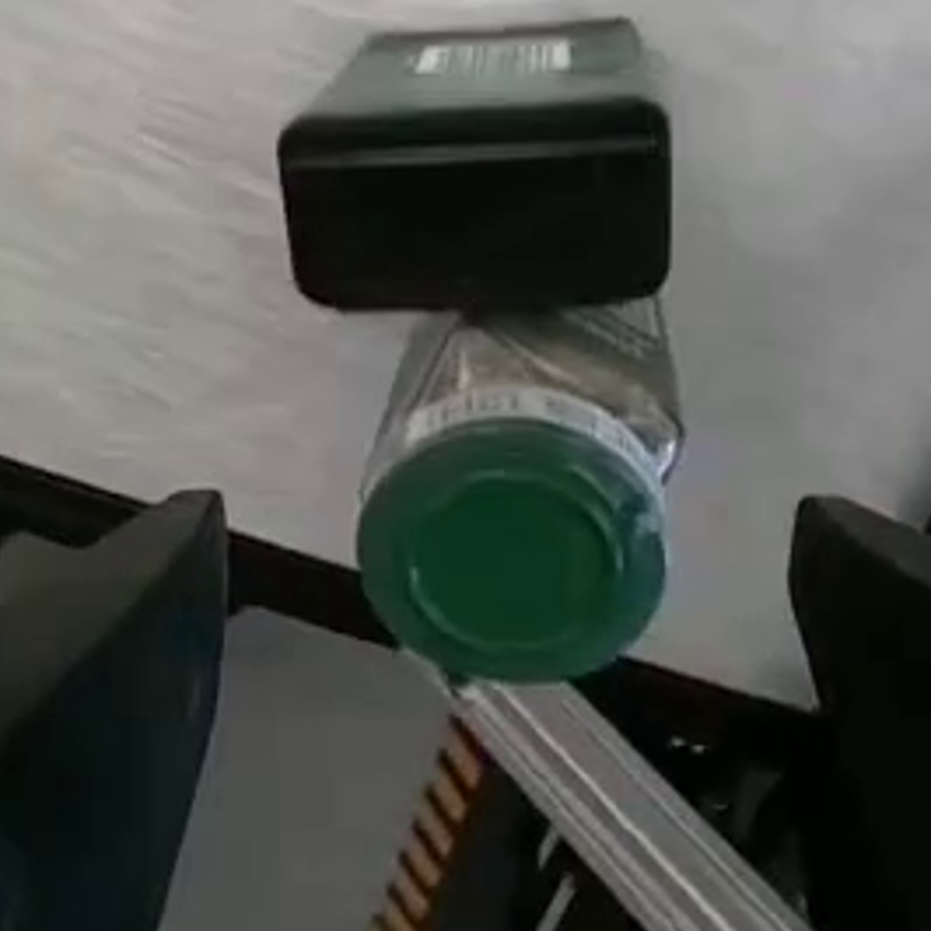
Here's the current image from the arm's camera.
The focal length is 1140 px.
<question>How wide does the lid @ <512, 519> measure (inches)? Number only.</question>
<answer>1.7</answer>
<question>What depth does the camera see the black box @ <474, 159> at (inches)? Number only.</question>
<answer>6.5</answer>
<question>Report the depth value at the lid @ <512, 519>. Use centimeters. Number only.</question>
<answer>15.7</answer>
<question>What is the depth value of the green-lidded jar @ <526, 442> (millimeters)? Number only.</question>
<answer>156</answer>
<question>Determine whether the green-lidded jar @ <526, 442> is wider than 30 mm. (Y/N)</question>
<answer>Y.</answer>
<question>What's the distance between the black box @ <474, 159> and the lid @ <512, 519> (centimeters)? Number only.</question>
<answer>5.2</answer>
